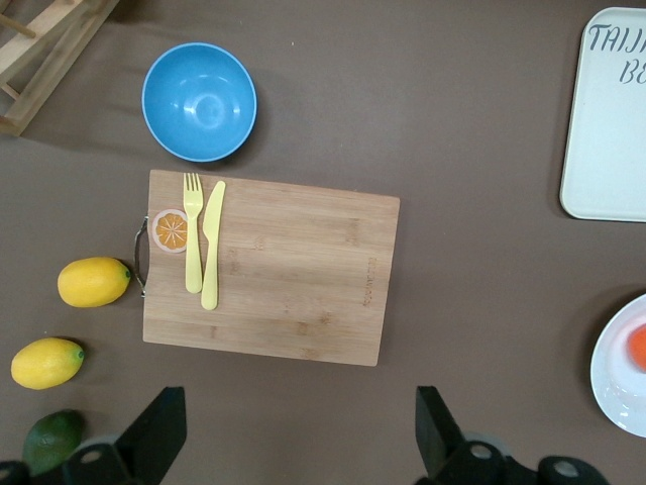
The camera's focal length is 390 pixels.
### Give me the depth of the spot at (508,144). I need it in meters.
Approx. 0.520 m

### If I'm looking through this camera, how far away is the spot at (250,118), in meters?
Approx. 0.473 m

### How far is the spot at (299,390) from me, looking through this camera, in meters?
Approx. 0.566 m

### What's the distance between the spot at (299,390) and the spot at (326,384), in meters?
Approx. 0.041 m

